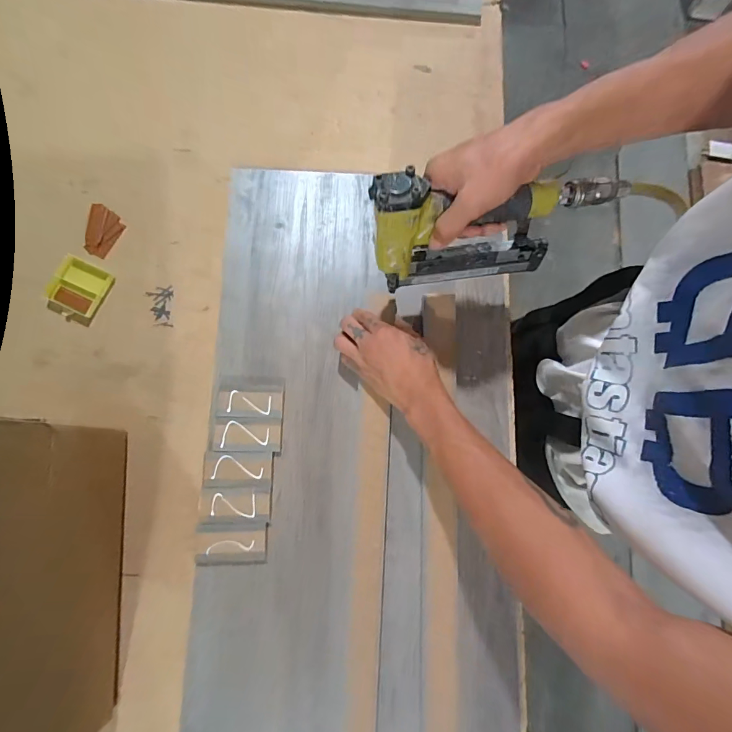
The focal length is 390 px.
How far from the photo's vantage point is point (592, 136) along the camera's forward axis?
318 mm

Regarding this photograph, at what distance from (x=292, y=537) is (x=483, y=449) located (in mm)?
247

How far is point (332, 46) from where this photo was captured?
58.6 cm

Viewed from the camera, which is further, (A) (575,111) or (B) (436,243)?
(B) (436,243)

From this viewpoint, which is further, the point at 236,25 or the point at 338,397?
the point at 236,25

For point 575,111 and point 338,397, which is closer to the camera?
point 575,111

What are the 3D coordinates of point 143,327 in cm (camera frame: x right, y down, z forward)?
(-28.6, -5.0, 50.7)

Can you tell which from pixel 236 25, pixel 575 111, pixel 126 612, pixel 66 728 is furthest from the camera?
pixel 236 25

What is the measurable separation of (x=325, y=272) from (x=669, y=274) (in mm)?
362

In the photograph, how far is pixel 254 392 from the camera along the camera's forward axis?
0.482 m

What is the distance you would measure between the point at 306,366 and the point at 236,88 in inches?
16.27

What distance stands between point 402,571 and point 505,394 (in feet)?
0.805

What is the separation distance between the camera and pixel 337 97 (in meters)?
0.570

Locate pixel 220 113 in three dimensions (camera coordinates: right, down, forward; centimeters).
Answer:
(-20.1, -35.0, 54.6)

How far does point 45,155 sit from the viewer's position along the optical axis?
1.838ft

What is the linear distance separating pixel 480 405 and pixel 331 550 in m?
0.246

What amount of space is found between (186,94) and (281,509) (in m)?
0.579

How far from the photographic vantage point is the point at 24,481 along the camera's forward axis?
369 millimetres

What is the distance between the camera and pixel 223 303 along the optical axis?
0.512 m

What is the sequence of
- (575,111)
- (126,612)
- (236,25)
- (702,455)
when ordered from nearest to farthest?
(702,455)
(575,111)
(126,612)
(236,25)

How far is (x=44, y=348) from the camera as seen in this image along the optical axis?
19.89 inches

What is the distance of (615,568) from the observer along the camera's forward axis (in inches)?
11.41

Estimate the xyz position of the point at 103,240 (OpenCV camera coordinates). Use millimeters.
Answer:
(-350, -167, 524)
